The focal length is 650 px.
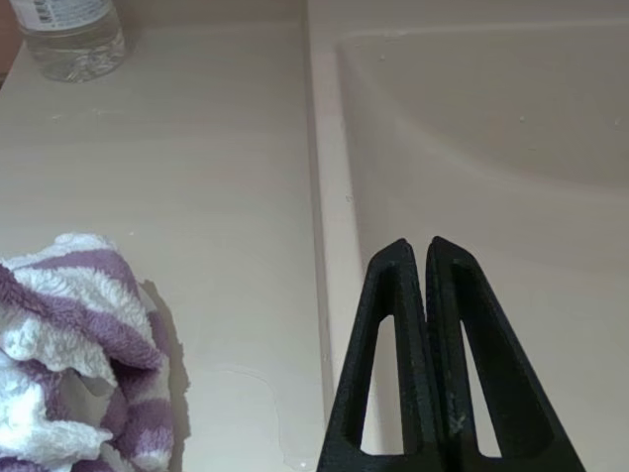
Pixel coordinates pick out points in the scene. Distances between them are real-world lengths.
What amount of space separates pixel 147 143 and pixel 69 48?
0.338 ft

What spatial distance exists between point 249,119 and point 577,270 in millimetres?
251

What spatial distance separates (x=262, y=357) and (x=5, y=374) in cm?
15.3

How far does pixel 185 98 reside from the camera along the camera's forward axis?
1.634ft

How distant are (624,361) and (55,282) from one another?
0.300 meters

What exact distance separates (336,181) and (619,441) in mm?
200

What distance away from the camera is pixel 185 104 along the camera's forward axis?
1.615 ft

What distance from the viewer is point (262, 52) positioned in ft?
1.769

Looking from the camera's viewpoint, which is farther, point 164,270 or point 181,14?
point 181,14

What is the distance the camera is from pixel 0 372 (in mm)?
192

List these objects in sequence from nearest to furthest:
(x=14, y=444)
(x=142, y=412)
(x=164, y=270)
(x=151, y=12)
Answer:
(x=14, y=444)
(x=142, y=412)
(x=164, y=270)
(x=151, y=12)

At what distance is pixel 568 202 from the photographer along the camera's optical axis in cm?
44.9

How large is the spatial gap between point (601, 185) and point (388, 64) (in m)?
0.176

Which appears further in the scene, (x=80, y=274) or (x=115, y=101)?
(x=115, y=101)

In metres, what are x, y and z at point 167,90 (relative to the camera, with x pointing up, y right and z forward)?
(0.108, -0.109, 0.505)

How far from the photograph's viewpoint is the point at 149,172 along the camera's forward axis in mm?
440

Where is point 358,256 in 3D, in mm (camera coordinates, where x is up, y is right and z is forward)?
(-9, 20, 289)

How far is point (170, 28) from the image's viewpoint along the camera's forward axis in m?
0.566

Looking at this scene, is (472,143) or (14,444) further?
(472,143)

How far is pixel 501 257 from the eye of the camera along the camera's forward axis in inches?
16.24

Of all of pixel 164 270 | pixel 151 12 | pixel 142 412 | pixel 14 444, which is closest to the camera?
pixel 14 444

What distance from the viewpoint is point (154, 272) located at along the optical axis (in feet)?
1.232

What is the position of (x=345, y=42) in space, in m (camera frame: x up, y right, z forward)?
(0.126, 0.021, 0.433)
